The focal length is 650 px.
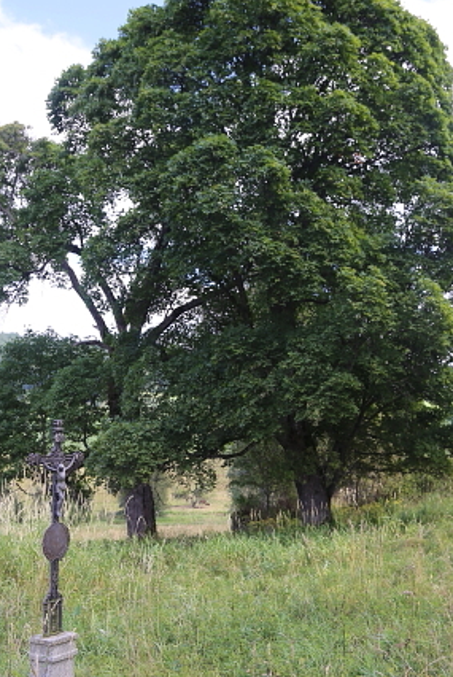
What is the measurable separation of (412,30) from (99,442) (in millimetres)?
9513

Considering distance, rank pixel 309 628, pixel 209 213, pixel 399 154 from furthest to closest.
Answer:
pixel 399 154, pixel 209 213, pixel 309 628

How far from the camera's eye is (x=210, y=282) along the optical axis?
12266 mm

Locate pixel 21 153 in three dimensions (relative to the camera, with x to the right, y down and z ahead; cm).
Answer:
(-479, -433, 1501)

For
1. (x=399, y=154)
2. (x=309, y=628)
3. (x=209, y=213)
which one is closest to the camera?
(x=309, y=628)

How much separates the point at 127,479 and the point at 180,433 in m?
1.18

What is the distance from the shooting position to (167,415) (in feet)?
36.4

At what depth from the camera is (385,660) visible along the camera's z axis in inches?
167

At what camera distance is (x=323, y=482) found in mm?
12048

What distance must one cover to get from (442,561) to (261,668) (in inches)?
127

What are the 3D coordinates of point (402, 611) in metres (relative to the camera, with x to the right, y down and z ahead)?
(1.40, 2.16, 5.13)

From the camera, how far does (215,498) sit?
38.2 meters

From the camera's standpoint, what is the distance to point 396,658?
4.25 metres

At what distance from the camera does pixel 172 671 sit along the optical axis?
13.5ft

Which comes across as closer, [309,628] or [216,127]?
[309,628]

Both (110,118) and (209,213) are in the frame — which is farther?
(110,118)

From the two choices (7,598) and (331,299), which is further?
(331,299)

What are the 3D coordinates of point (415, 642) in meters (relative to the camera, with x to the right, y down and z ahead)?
(1.27, 2.04, 4.36)

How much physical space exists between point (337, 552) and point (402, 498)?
5399 millimetres

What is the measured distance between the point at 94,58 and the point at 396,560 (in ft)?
41.1

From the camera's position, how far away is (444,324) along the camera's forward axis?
32.0ft

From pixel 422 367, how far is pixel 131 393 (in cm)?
511

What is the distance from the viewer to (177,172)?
1024 centimetres
